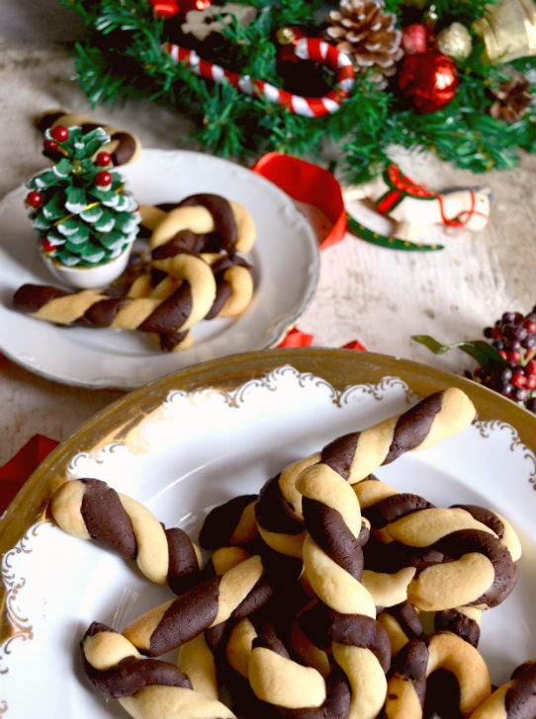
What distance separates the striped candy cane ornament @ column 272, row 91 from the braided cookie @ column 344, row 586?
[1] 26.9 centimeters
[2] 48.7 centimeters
1
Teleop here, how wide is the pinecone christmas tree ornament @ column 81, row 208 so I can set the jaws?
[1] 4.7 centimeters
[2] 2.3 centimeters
1
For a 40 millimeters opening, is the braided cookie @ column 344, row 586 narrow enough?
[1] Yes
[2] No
1
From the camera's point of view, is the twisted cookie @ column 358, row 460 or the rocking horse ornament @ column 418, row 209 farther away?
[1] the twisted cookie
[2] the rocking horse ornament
2
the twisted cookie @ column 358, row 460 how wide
1.8 centimeters
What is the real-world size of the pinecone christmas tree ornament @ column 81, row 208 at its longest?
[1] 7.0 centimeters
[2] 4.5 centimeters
1
